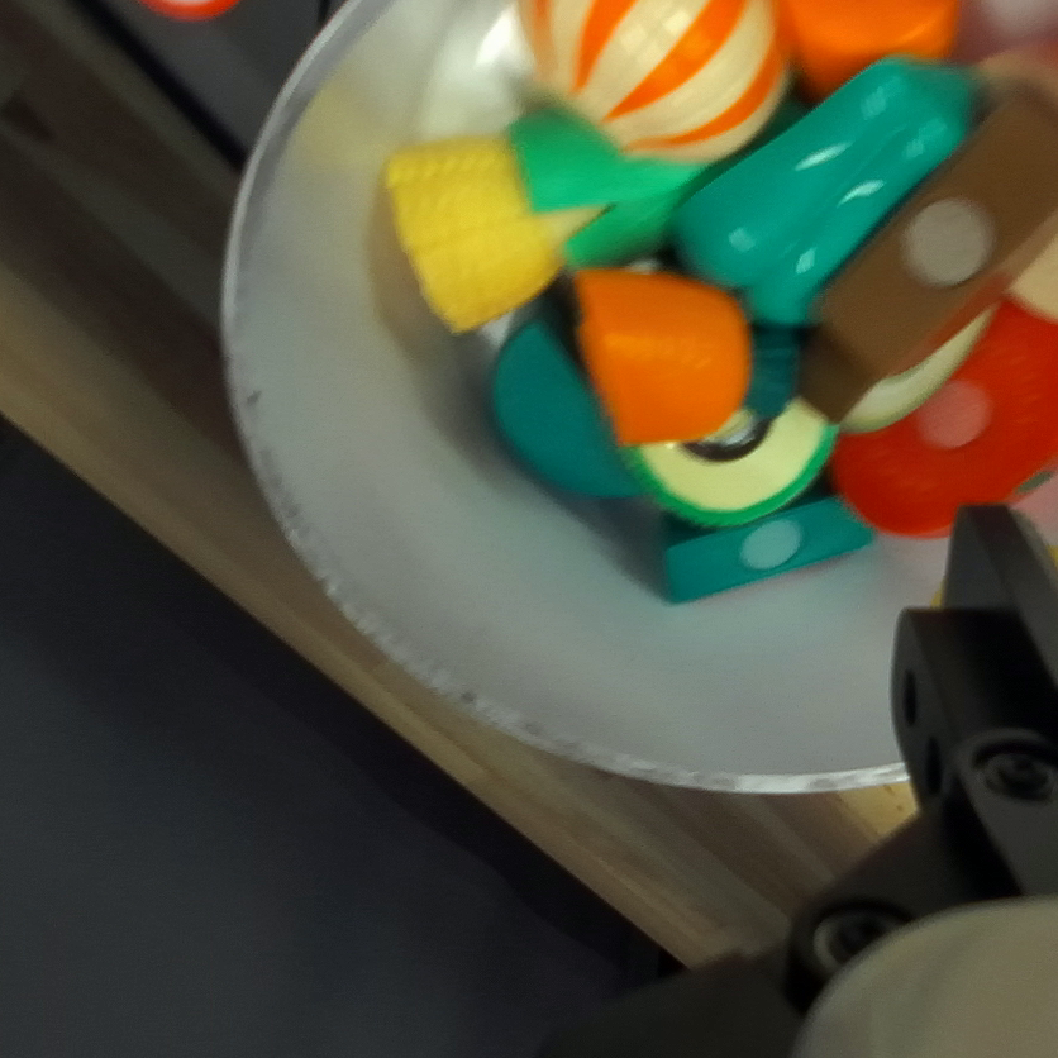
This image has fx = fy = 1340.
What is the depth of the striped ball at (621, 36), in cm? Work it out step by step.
True size ~ 4.5 cm
Endpoints: (523, 36), (778, 36)
Size in pixels = 778 - 523 = 255 px
Depth = focal length * true size / size in pixels = 1340 * 4.5 / 255 = 23.6 cm
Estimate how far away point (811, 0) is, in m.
0.237
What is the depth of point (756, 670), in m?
0.312
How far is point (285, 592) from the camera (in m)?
0.483
